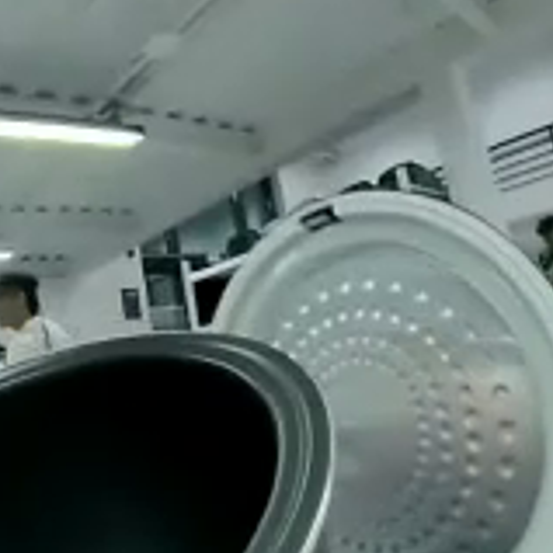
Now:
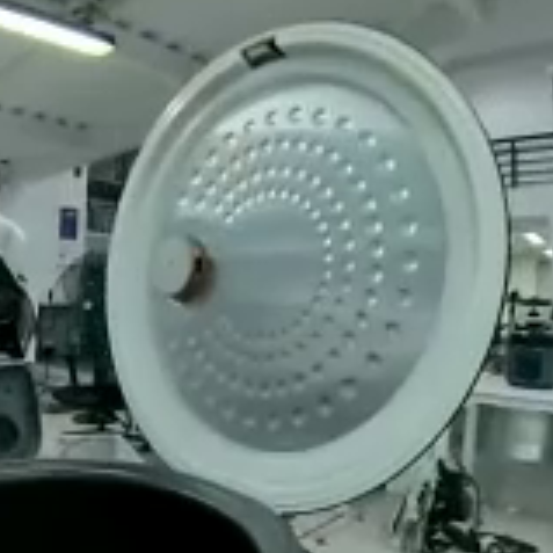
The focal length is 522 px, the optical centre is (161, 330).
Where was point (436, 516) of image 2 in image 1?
out of view
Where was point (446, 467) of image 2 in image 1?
out of view
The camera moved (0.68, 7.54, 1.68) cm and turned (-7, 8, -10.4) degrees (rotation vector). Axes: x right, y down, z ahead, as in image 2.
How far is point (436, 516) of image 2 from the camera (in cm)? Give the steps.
Same point in image 1: out of view, so can't triangulate
Estimated depth ≈ 202.2 cm
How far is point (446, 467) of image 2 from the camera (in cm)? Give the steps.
Same point in image 1: out of view, so can't triangulate
Estimated depth ≈ 209.7 cm
